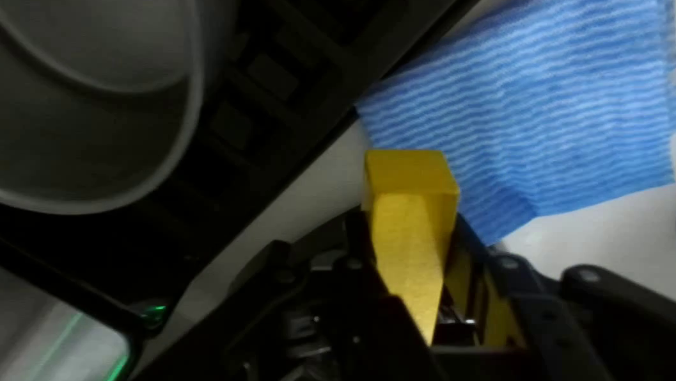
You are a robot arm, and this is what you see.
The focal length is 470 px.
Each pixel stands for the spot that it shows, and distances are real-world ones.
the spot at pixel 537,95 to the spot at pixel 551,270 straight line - 15.7 centimetres.
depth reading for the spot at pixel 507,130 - 29.6 centimetres.
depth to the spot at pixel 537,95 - 27.8 centimetres.
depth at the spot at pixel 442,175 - 15.1 centimetres.
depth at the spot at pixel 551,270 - 37.0 centimetres.
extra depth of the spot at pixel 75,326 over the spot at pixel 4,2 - 7.1 centimetres.
